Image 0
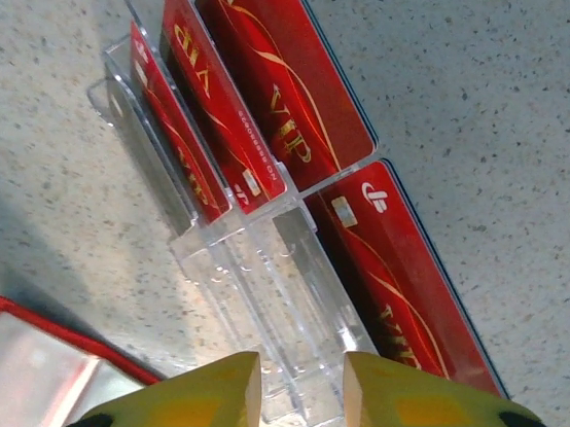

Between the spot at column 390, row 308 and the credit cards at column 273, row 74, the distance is 9 centimeters.
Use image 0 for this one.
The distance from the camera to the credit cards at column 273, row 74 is 14 centimeters.
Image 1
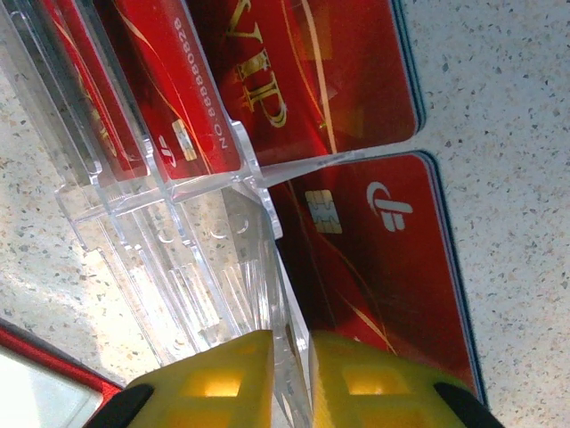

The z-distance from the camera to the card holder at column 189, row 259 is 16 centimeters.
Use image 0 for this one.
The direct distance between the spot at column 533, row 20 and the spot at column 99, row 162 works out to 26 centimeters.
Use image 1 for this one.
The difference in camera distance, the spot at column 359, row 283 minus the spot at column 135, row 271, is -9 centimeters.
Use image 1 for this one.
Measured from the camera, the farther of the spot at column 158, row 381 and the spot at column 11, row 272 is the spot at column 11, row 272.
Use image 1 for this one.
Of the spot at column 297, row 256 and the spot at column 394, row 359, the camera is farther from the spot at column 297, row 256.
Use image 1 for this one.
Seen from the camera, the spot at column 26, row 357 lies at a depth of 17 centimeters.
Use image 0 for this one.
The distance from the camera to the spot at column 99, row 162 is 24 centimeters.
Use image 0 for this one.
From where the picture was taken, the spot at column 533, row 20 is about 22 centimeters away.
